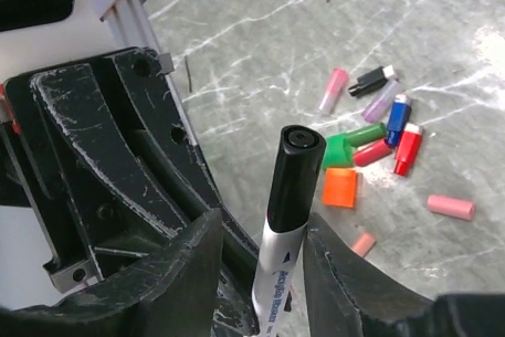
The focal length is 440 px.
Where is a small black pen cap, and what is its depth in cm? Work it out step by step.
Pixel: (303, 147)
Edges: (273, 176), (315, 184)
Span in the image = sqrt((315 - 273)^2 + (184 - 176)^2) = 43 px
Actual span ≈ 1.1 cm
Distance from the camera = focal length * actual span / span in the image = 440 * 1.1 / 43 = 11.3 cm
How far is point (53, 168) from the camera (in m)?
0.174
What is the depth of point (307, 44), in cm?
40.9
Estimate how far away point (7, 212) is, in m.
0.706
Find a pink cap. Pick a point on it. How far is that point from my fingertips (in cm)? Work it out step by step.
Where the fingertips would meet: at (260, 222), depth ≈ 14.9 cm
Pink cap: at (455, 208), depth ≈ 30.4 cm
Forward = object depth - fingertip depth = 30.4 - 14.9 = 15.5 cm
Right of the fingertips ≈ 13.2 cm
Down from the fingertips ≈ 1.0 cm
Distance = sqrt(forward^2 + right^2 + down^2) = sqrt(15.5^2 + 13.2^2 + 1.0^2) = 20.4 cm
